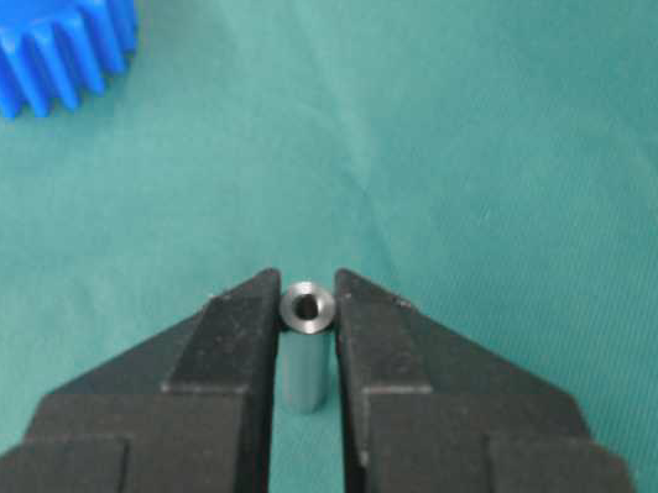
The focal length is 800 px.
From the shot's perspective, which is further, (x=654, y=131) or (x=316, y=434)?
(x=654, y=131)

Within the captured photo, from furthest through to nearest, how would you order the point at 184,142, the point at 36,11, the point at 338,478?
1. the point at 184,142
2. the point at 36,11
3. the point at 338,478

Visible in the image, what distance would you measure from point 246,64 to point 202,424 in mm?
184

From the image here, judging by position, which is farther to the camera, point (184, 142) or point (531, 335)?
point (184, 142)

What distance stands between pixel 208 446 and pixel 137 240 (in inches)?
5.81

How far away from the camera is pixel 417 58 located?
257mm

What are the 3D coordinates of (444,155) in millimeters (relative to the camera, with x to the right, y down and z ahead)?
(34, -27, 240)

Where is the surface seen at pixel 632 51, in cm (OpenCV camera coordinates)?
(9.7, -6.2, 26.1)

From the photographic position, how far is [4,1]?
0.689ft

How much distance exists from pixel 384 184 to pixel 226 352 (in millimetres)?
133

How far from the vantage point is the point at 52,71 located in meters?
0.23

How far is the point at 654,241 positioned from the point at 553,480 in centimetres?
16.5

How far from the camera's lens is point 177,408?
0.09m

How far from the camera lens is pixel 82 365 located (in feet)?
0.68

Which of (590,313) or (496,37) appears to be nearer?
(590,313)

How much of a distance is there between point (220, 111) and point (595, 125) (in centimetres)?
11.4

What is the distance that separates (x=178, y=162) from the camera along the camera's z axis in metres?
0.24

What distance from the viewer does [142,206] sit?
0.750 feet

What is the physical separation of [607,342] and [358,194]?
0.259 feet

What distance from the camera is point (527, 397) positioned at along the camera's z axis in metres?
0.10

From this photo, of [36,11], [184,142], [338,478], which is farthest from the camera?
[184,142]

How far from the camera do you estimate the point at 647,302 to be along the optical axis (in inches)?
8.62

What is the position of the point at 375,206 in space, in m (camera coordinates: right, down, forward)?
(0.013, -0.011, 0.231)
